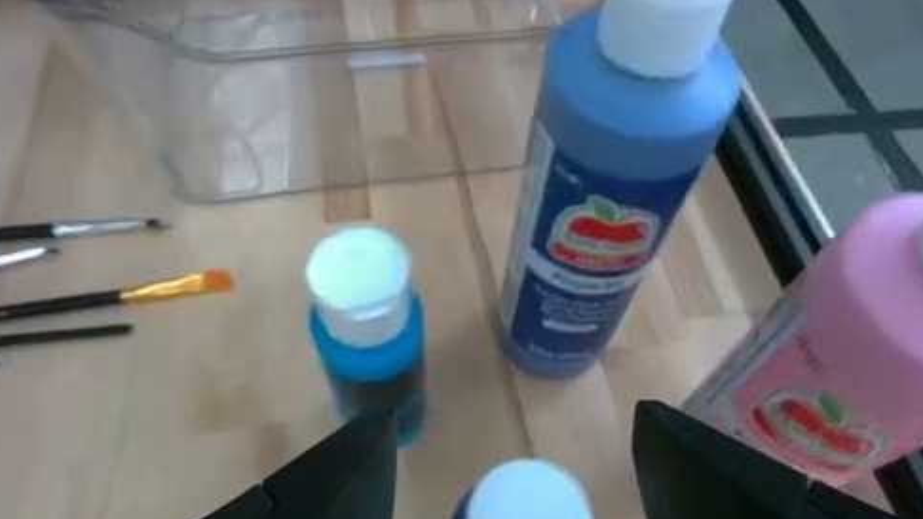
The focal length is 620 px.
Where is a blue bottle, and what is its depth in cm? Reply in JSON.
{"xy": [639, 80], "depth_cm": 14.5}
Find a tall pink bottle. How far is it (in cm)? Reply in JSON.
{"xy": [922, 327], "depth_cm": 11.8}
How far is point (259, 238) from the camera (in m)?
0.29
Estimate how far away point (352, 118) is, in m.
0.33
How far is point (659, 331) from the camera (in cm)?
27.4
